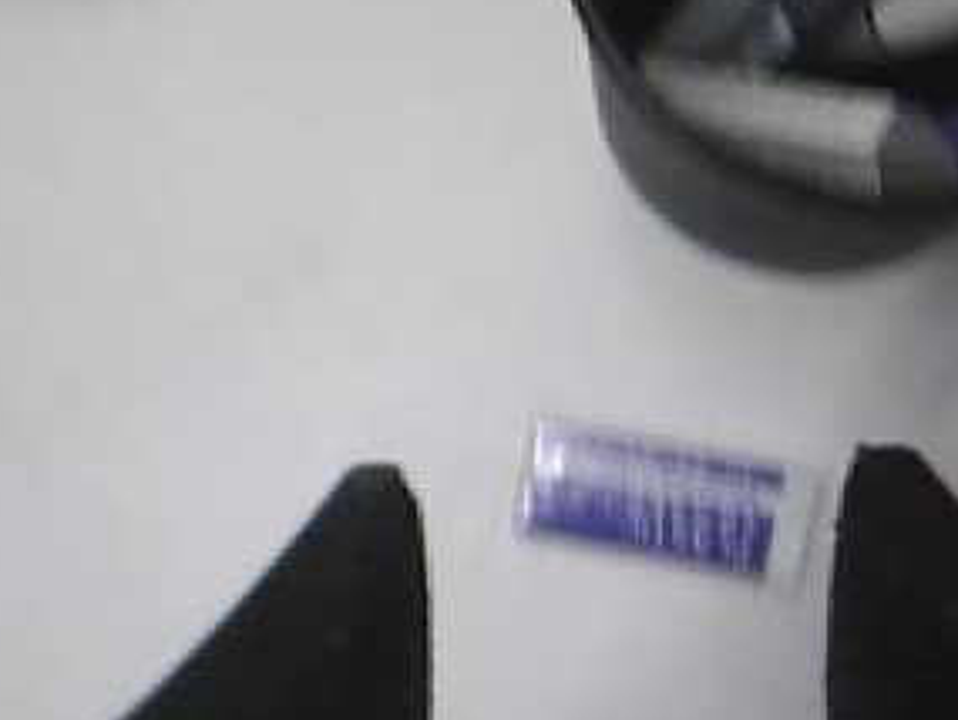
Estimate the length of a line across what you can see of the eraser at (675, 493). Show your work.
True span: about 2.1 cm
Opposite edges: (662, 564), (685, 442)
Span in pixels = sqrt((685 - 662)^2 + (564 - 442)^2) = 124 px
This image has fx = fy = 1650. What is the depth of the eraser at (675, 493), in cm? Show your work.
Depth = focal length * true span / span in pixels = 1650 * 2.1 / 124 = 27.9 cm
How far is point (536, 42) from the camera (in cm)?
28.8
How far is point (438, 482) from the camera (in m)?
0.280
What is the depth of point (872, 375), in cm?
28.1
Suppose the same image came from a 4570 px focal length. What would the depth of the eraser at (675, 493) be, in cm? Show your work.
Depth = focal length * true span / span in pixels = 4570 * 2.1 / 124 = 77.4 cm
